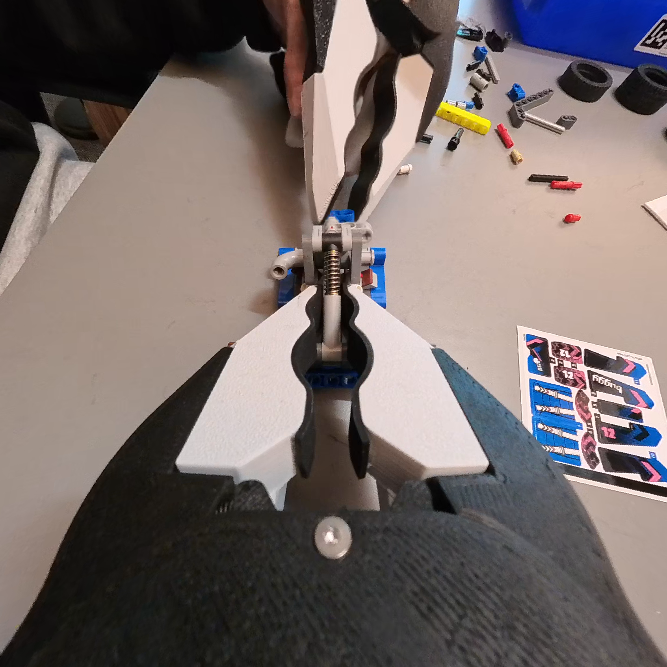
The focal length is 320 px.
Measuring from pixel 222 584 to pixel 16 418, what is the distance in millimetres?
152

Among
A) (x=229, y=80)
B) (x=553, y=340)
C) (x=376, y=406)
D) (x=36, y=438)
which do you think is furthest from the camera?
(x=229, y=80)

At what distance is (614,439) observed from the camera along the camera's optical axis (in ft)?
0.565

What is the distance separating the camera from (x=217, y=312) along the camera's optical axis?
0.552 feet

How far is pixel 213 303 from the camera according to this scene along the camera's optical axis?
0.557ft

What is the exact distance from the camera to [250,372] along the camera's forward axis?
8.6 centimetres

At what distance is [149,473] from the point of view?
0.208ft

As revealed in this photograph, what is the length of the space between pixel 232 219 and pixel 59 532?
0.166 metres

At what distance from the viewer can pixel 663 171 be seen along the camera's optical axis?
0.267 metres

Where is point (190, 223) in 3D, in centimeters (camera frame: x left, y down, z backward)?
(8.6, -6.7, -18.6)

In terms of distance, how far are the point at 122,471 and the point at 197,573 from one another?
28 millimetres

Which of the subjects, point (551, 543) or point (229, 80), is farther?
point (229, 80)

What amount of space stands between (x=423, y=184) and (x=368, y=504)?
206 mm

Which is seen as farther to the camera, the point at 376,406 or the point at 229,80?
the point at 229,80

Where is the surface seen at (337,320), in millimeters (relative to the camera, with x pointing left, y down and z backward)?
(-1, -6, -126)

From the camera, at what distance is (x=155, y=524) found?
56 millimetres

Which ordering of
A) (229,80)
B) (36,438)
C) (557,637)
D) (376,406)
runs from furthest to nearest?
1. (229,80)
2. (36,438)
3. (376,406)
4. (557,637)

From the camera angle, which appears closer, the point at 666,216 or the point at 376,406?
the point at 376,406

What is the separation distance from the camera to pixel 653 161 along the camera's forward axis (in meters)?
0.271

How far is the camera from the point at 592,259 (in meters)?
0.218

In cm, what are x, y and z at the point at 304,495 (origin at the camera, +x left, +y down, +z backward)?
(1.3, 7.0, -14.3)

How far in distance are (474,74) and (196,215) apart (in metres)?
0.277

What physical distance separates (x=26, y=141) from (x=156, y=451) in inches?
12.70
